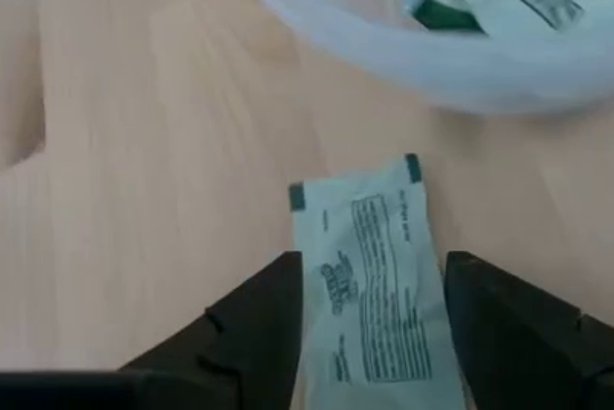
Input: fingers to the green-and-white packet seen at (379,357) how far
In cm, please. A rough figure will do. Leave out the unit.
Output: 2
